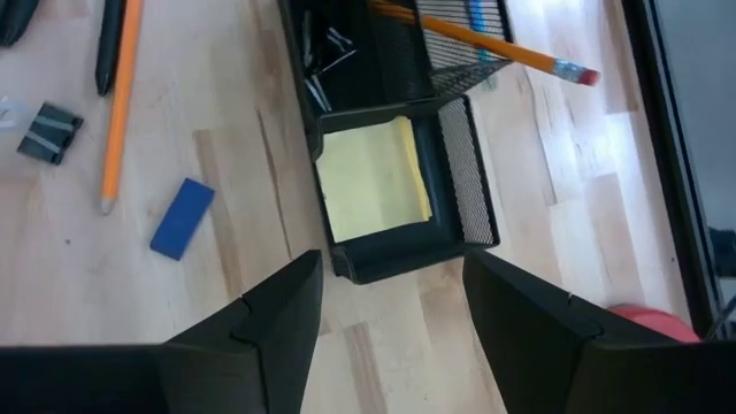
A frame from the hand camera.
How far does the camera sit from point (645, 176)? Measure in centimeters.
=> 35.5
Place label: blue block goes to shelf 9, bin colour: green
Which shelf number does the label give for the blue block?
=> The label says the blue block goes to shelf 9.
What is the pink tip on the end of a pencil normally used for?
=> Erasing pencil marks
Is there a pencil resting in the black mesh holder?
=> Yes, a pencil is lying in the holder with its eraser end sticking out.
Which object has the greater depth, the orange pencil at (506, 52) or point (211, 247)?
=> point (211, 247)
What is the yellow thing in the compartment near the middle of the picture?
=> A pad of sticky notes
